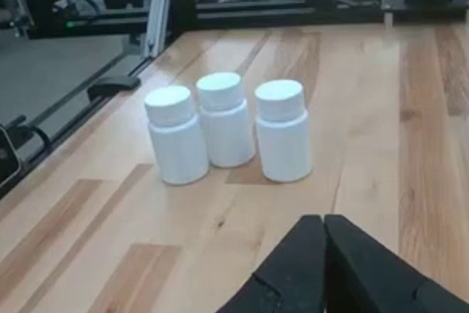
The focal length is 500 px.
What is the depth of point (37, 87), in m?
2.839
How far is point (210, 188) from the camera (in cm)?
39.2
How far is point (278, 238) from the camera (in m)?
0.332
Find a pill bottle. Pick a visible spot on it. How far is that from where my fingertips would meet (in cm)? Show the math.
Where the fingertips would meet: at (326, 233), depth ~ 10.9 cm
Pill bottle: at (227, 122), depth ~ 39.2 cm
Ahead = object depth - fingertip depth = 39.2 - 10.9 = 28.3 cm
Right of the fingertips ~ -5.0 cm
Down from the fingertips ~ -3.8 cm
Straight-line distance = sqrt(ahead**2 + right**2 + down**2) = sqrt(28.3**2 + (-5.0)**2 + (-3.8)**2) = 29.0 cm
